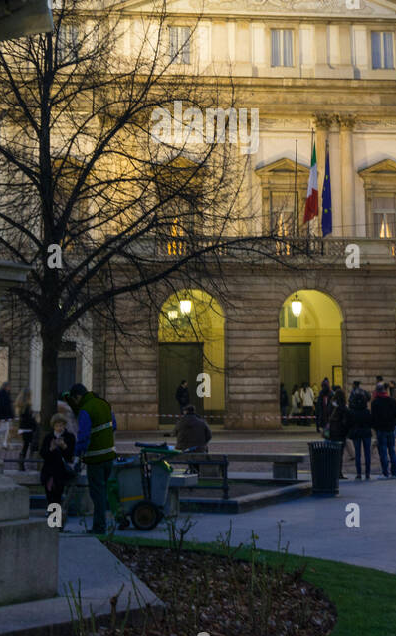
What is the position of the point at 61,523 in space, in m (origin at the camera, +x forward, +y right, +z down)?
(13.52, -1.57, 2.32)

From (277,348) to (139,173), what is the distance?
1083 inches

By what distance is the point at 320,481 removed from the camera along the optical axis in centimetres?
2082

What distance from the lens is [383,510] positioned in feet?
60.8

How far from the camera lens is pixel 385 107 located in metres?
51.3

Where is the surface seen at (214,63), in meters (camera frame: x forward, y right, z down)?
(49.21, 0.72, -11.13)

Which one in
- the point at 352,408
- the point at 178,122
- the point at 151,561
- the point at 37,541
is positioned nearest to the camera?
the point at 37,541

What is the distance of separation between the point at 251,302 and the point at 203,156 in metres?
26.4

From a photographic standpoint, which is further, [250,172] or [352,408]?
[250,172]

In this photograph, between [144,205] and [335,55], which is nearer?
[144,205]

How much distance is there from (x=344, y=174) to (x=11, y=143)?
107 ft

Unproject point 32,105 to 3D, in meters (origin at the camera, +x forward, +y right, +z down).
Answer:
(19.12, -2.81, -3.60)

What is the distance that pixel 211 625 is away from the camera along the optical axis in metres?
7.67

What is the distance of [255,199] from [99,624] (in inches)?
1676

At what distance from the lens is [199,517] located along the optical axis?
56.2 feet

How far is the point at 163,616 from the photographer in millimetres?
7599

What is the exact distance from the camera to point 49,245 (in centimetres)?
1792

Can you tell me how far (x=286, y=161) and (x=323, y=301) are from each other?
6746mm

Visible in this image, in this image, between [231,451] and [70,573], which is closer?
[70,573]

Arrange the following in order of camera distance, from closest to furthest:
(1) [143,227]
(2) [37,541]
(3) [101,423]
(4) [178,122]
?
(2) [37,541], (3) [101,423], (1) [143,227], (4) [178,122]

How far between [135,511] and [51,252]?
4861 millimetres

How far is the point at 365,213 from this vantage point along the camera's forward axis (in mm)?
51364

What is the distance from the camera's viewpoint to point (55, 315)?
18.6 meters
